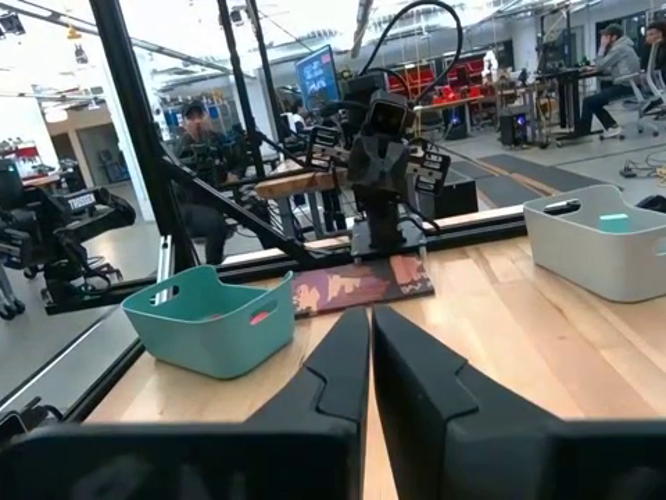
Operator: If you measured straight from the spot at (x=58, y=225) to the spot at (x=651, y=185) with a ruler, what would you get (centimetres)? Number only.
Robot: 414.7
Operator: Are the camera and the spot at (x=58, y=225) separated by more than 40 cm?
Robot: Yes.
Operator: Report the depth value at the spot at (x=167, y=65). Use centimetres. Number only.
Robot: 454.0
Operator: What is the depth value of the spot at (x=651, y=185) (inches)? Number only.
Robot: 140.2
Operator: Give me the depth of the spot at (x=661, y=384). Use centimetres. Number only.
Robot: 35.2
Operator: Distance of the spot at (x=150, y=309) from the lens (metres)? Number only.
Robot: 0.608
